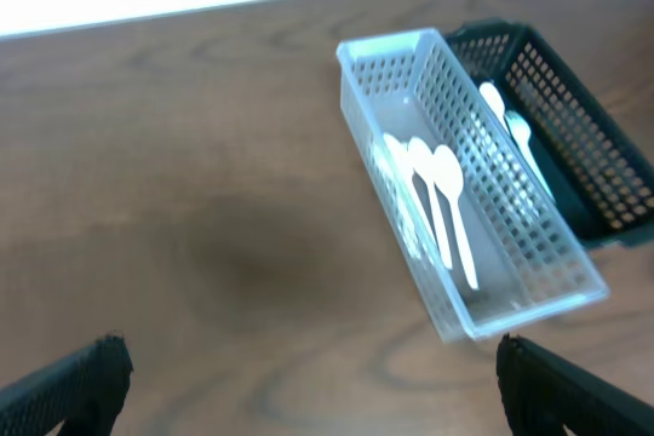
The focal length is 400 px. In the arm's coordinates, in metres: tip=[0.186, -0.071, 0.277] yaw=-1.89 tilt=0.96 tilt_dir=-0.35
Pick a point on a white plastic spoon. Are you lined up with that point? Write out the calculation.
White plastic spoon: at (420, 153)
Where the gripper would land if lowered vertically: (289, 414)
Gap right in the picture ≈ 0.147 m
Gap up in the picture ≈ 0.282 m
Picture right, in the arm's axes = (cos(yaw), sin(yaw)) = (cos(-1.89), sin(-1.89)) = (-0.314, -0.949)
Picture up, in the arm's axes = (-sin(yaw), cos(yaw)) = (0.949, -0.314)
Move = gap right · picture right + gap up · picture up = 0.147 · (-0.314, -0.949) + 0.282 · (0.949, -0.314) = (0.221, -0.228) m
Target = tip + move = (0.186, -0.071) + (0.221, -0.228) = (0.407, -0.299) m
Distance to move = √(0.221² + (-0.228)²) = 0.318 m
Lined up (within 0.02 m)? 0.318 ≥ 0.02, so no
